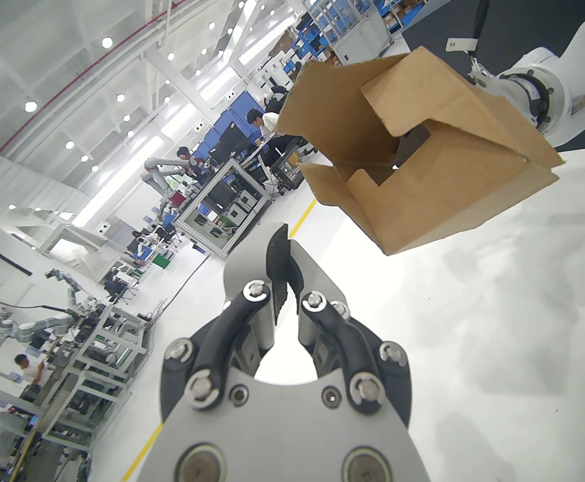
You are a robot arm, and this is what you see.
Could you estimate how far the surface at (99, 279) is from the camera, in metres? 7.528
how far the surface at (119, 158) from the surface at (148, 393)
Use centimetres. 781.2
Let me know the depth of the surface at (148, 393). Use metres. 2.362
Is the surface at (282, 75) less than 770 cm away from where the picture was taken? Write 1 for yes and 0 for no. 1
